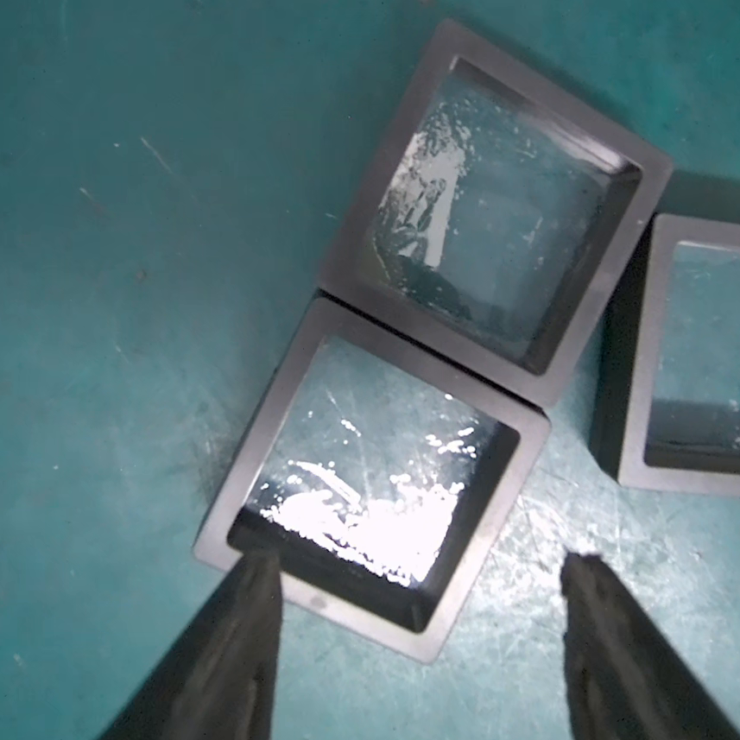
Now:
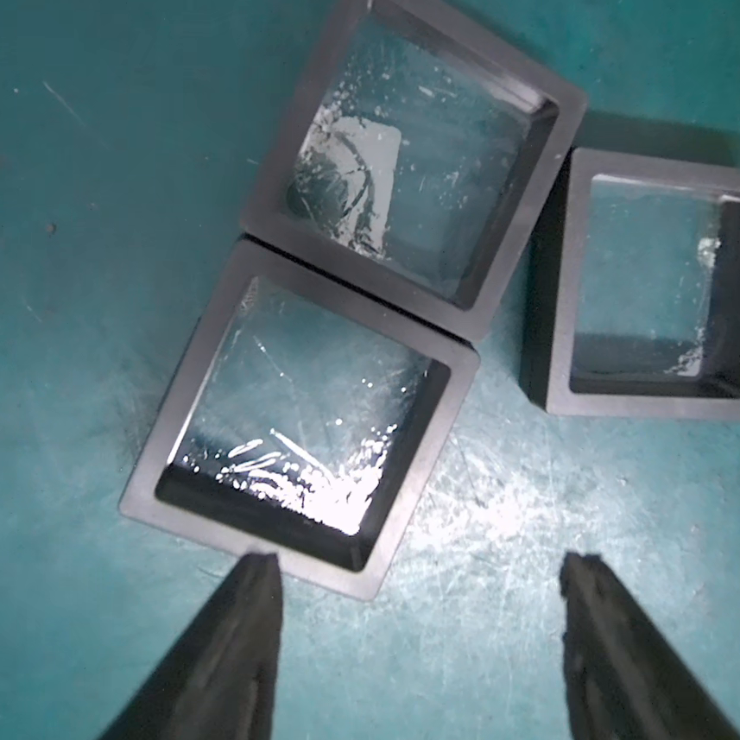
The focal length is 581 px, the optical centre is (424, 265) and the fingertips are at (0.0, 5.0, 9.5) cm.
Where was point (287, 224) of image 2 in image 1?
[363, 281]
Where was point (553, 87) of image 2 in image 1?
[635, 152]
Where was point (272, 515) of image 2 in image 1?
[335, 567]
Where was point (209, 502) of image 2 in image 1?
[276, 549]
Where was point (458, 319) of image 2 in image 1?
[530, 384]
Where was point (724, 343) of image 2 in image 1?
out of view
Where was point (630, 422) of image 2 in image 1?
[707, 497]
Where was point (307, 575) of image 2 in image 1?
[367, 632]
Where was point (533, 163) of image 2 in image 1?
[613, 227]
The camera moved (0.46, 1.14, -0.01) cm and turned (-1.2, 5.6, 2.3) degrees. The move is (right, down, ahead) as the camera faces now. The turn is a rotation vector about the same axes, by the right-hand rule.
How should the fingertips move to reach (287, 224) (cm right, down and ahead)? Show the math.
In image 1: (363, 281)
Lens distortion: small
With the camera's turn undone = (363, 281) rotated by (1.2, -5.6, -2.3) degrees = (305, 273)
Disparity in y = 273 − 224 = 49 px
Pixels from centre = 273 − 265 = 8 px
Depth = (focal length × move down − pixels from centre × move ahead) ÷ disparity = (581 × 1.14 − 8 × (-0.01)) ÷ 49 = (662.34 − (-0.08)) ÷ 49 = 662.42 ÷ 49 = 13.5 cm
Right of the camera = (x − centre x) × depth ÷ focal length = (287 − 424) × 13.5 ÷ 581 = -3.2 cm
Down from the camera = (y − centre y) × depth ÷ focal length = (224 − 265) × 13.5 ÷ 581 = -1.0 cm
Offset = (right, down, depth) − fingertips = (-3.2, -1.0, 13.5) − (0.0, 5.0, 9.5) = (-3.2, -6.0, 4.0) cm
Is that point where the fingertips would close? no
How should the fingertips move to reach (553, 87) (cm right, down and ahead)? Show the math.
In image 1: (635, 152)
Lens distortion: small, but non-square pixels can throw off triangulation
Estimated depth ≈ 15.1 cm
Right of the camera ≈ 3.3 cm
Down from the camera ≈ -4.3 cm
Offset = (right, down, depth) − fingertips = (3.3, -4.3, 15.1) − (0.0, 5.0, 9.5) = (3.3, -9.3, 5.6) cm
Is that point where the fingertips would close? no
